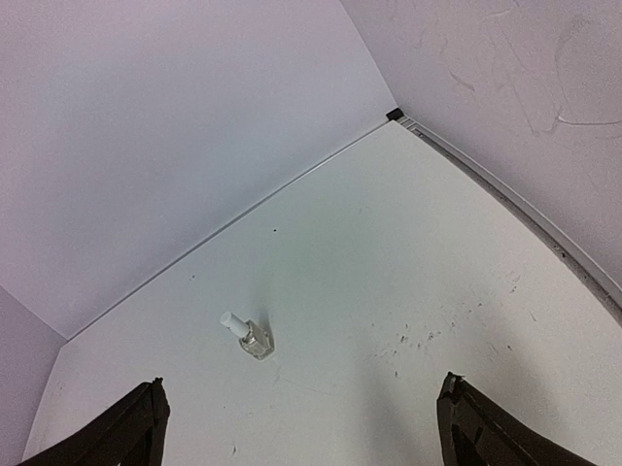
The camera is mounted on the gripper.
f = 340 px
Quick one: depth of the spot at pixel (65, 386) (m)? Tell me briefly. Relative to the camera, the spot at pixel (65, 386) sits at a depth of 0.591m.
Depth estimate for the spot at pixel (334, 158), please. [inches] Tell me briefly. The spot at pixel (334, 158) is at a depth of 22.9in.
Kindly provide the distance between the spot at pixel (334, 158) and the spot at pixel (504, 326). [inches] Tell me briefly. The straight-line distance between the spot at pixel (334, 158) and the spot at pixel (504, 326) is 16.8in.
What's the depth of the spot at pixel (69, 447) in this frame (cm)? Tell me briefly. Along the camera's viewing axis, the spot at pixel (69, 447) is 5.2cm out.
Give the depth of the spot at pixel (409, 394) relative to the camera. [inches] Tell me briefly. The spot at pixel (409, 394) has a depth from the camera of 9.1in.
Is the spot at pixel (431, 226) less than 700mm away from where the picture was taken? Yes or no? Yes.
